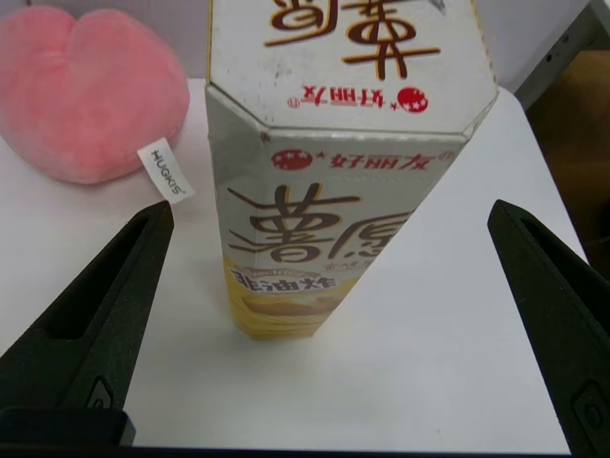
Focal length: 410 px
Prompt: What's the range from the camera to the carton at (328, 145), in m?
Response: The camera is 0.077 m from the carton at (328, 145).

